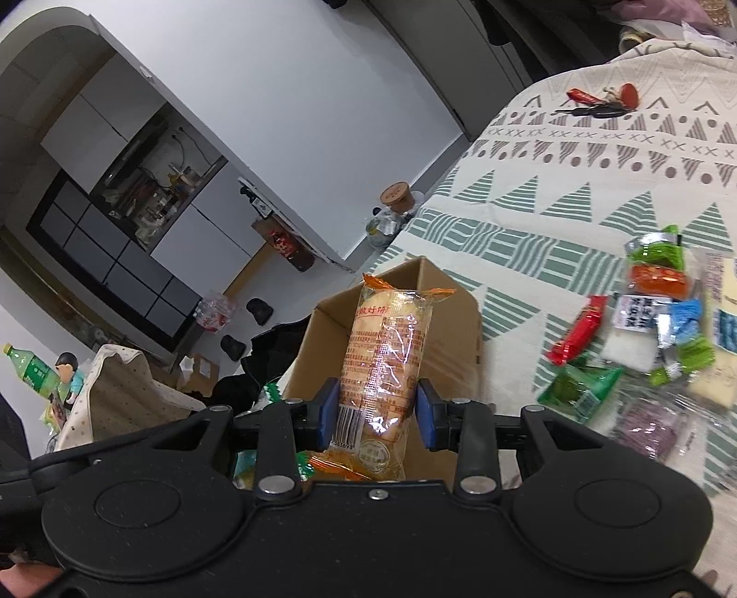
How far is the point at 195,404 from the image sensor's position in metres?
0.898

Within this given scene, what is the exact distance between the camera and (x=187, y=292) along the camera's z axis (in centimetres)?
265.2

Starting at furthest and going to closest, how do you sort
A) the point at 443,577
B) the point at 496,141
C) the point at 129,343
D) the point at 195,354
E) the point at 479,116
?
the point at 129,343 → the point at 195,354 → the point at 479,116 → the point at 496,141 → the point at 443,577

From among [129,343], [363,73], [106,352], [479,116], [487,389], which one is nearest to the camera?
[487,389]

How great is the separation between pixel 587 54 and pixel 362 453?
2.305 ft

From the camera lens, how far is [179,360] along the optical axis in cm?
253.5

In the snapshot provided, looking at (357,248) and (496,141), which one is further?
(357,248)

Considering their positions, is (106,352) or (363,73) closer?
(106,352)

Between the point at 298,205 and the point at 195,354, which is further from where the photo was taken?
the point at 195,354

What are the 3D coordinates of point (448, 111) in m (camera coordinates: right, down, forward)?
(0.340, -0.934, 1.465)

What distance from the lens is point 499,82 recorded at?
3.625ft

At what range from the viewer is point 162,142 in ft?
7.070

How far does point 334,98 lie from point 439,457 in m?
1.395

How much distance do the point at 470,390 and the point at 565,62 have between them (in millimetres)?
692

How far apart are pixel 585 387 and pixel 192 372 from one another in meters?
1.798

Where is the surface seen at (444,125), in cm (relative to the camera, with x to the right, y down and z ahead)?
(31.9, -85.4, 148.2)

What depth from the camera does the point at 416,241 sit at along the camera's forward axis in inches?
18.97

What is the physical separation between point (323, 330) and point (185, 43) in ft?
4.235

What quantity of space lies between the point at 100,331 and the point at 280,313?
1860mm

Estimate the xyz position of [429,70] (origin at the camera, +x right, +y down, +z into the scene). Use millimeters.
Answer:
(234, -1070, 1310)

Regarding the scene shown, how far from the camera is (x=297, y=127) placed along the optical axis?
3.892 feet

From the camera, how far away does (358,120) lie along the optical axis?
128.9 cm

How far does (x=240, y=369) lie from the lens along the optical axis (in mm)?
1607
